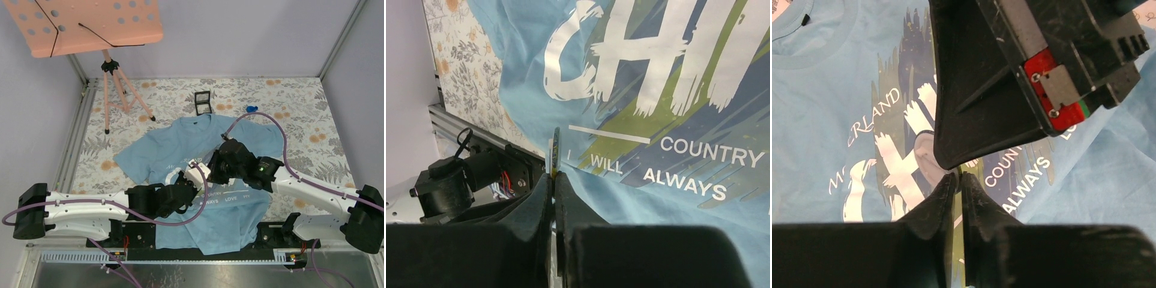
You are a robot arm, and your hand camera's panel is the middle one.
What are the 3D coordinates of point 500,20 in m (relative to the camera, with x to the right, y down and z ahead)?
(-0.096, -0.153, 0.314)

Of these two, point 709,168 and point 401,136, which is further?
point 401,136

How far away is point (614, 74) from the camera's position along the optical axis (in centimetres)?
24.9

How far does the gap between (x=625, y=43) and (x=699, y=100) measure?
78 millimetres

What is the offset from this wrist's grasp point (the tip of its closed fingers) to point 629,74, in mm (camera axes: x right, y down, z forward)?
(60, -84, 93)

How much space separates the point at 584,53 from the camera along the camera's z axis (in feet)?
0.851

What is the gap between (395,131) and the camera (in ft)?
1.969

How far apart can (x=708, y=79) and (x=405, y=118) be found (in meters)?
0.665

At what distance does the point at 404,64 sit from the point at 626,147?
583mm

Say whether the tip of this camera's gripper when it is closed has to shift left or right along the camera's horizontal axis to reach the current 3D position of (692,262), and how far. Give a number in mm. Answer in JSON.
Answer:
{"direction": "right", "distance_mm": 27}

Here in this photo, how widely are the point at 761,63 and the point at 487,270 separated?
0.219m

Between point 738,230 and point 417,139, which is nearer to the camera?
point 738,230

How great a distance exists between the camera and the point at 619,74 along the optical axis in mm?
247

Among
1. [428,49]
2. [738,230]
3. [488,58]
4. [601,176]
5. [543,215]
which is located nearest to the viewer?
[543,215]

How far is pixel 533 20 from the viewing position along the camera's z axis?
285 mm

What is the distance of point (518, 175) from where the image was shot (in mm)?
436

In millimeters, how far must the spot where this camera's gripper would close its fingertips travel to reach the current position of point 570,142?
153

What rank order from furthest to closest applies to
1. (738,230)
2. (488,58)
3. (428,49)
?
(428,49) > (488,58) > (738,230)

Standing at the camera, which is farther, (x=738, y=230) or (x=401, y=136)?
(x=401, y=136)

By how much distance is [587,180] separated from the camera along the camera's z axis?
0.302 metres

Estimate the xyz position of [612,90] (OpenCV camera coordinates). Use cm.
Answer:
(3.2, -5.2, 25.7)

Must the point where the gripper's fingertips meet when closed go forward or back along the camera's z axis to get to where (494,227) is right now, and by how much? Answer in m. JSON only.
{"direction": "back", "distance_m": 0.115}

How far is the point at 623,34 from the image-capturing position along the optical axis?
229mm

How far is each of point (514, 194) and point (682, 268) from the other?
1.525ft

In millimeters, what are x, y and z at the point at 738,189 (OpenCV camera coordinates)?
(119, 34, 203)

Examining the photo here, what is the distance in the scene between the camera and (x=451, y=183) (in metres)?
0.373

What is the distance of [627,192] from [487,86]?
29.1 centimetres
